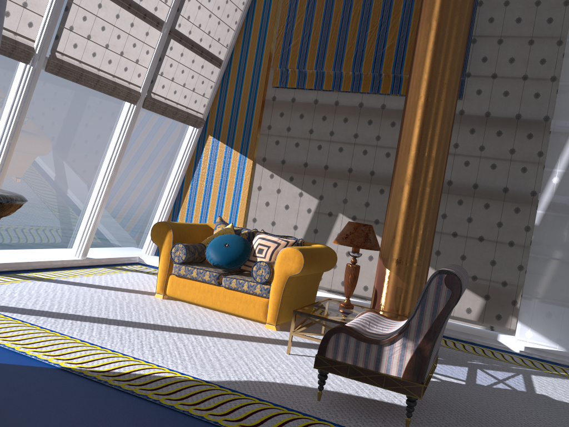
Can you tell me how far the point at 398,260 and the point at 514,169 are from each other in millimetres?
2358

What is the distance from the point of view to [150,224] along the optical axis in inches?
1264

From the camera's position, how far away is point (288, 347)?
4018 mm

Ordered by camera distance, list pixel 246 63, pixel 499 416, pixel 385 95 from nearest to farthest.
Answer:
pixel 499 416, pixel 385 95, pixel 246 63

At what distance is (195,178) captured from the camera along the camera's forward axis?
7623 millimetres

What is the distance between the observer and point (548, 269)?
18.6 feet

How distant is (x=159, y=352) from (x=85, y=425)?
3.83 ft

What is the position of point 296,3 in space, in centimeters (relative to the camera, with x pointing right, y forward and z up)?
(2, 697, 304)

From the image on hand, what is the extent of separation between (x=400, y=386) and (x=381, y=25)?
5.09 metres

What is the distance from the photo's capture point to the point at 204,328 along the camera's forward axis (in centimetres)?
438

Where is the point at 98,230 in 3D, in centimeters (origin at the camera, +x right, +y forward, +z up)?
(-1183, 2969, -70)

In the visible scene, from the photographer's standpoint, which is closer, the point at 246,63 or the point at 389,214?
the point at 389,214

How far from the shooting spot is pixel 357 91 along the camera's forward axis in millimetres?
6686

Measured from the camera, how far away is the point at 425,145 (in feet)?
15.1

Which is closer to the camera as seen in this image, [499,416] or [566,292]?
[499,416]

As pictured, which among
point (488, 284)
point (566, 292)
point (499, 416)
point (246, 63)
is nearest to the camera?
point (499, 416)

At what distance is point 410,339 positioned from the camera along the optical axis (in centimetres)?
287

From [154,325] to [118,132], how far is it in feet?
10.0

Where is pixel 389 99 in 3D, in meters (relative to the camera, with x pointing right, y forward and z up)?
(1.26, 6.58, 1.59)

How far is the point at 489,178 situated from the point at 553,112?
1.04 metres

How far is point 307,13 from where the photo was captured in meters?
6.91

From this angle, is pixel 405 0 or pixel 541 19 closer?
pixel 541 19

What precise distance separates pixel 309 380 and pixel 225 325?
1.36 meters
